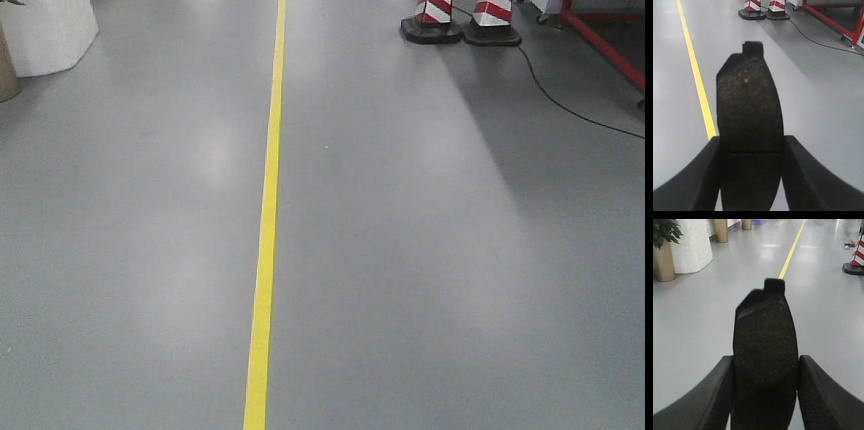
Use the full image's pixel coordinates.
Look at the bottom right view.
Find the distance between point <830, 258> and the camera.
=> 347 cm
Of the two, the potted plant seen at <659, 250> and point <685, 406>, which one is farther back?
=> The potted plant seen at <659, 250>
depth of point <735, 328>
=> 12 cm
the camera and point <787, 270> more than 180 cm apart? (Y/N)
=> Y
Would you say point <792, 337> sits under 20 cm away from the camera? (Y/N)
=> Y
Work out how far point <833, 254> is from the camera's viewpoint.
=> 364 cm
